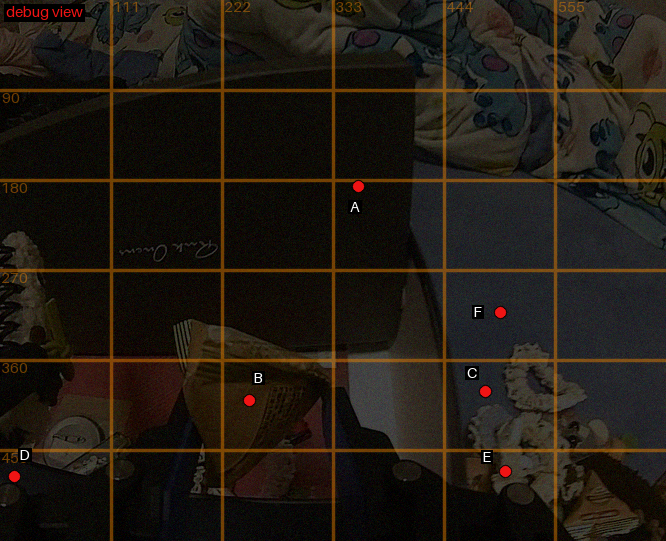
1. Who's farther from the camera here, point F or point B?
Point F
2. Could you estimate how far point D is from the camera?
About 5.0 in
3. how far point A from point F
About 8.9 in
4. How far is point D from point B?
About 6.2 in
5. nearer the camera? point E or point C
Point E
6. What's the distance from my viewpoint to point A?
About 8.7 in
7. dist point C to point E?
About 4.5 in
